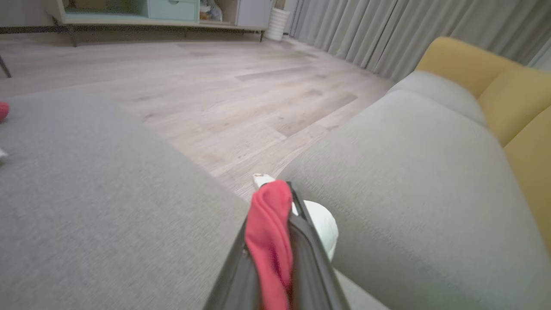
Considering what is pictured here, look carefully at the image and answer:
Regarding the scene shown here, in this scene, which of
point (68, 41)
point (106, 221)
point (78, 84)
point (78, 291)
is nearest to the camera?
point (78, 291)

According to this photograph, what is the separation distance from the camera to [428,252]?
0.332 m

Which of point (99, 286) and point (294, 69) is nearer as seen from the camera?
point (99, 286)

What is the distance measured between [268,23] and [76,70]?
2081 mm

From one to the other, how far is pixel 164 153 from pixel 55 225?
162 millimetres

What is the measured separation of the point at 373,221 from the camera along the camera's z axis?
14.20 inches

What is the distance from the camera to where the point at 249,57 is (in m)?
2.042

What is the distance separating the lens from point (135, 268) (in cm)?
18.2

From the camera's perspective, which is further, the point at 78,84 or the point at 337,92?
the point at 337,92

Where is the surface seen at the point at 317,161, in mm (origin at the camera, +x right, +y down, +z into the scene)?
(88, -23, 441)

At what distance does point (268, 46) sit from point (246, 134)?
6.559 ft

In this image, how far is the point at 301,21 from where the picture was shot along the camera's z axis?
3.232 m

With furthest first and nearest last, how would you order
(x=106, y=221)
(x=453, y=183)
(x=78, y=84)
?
(x=78, y=84) > (x=453, y=183) > (x=106, y=221)

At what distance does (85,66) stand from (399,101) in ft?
5.527

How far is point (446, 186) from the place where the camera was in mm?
443

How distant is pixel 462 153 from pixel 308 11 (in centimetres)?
344.1

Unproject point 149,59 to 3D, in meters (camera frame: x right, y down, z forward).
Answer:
(-0.880, -0.790, 1.452)

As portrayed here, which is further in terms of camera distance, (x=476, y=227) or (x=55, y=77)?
(x=55, y=77)

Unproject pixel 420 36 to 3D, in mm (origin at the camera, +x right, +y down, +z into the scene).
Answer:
(1782, -1670, 2522)

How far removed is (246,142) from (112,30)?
178.0 centimetres

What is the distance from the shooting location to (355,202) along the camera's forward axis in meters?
0.378

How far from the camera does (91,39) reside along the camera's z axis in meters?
1.482

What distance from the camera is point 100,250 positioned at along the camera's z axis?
185 millimetres
